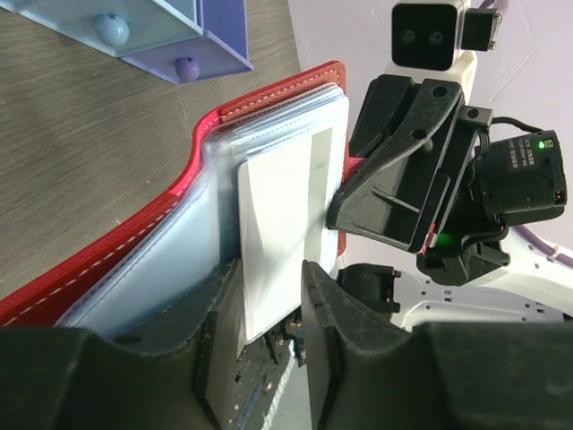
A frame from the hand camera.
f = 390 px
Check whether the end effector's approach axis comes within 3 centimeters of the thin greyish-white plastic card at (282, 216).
yes

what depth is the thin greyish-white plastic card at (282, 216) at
14.4 centimeters

